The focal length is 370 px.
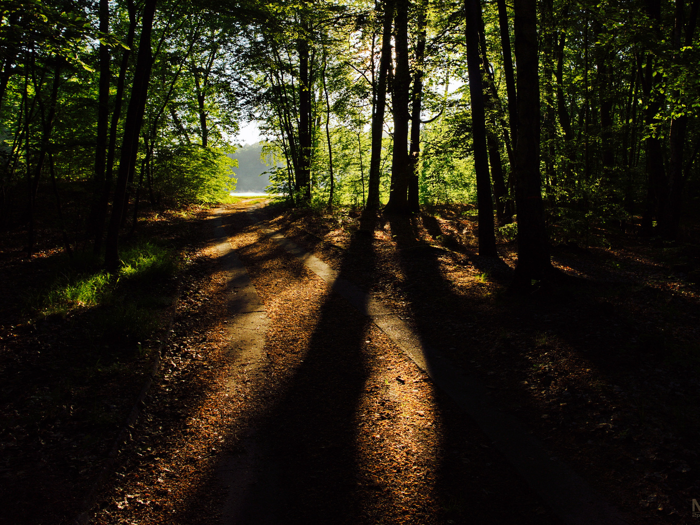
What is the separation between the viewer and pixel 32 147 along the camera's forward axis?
8024mm

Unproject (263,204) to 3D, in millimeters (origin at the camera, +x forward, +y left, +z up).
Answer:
(26882, 6247, 4151)

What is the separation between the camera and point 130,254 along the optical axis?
363 inches

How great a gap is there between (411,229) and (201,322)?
28.9 feet

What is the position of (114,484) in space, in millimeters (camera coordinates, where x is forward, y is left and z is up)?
(3304, 2096, -1970)

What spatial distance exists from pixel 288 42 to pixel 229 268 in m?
12.1

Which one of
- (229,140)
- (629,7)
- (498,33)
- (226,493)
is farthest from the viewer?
(229,140)

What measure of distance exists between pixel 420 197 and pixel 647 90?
22094mm

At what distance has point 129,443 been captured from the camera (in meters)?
3.78

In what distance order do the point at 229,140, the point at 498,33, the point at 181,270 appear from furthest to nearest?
the point at 229,140
the point at 498,33
the point at 181,270

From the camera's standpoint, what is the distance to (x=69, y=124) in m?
11.6

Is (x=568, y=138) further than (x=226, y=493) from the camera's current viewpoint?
Yes

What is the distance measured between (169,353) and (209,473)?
2.64m

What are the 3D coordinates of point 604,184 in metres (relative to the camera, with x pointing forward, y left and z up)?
(10.67, -7.22, 2.20)

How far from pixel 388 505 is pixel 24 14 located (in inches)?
337

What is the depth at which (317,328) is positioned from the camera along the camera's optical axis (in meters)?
6.44

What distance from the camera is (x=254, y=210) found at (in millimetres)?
23041

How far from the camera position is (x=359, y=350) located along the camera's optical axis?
18.5 ft

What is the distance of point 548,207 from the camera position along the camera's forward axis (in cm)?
964

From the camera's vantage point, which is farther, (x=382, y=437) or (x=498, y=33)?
(x=498, y=33)

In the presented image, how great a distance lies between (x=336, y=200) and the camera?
2262 centimetres

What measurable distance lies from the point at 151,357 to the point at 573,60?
79.2ft

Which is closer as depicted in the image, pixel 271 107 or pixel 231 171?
pixel 271 107
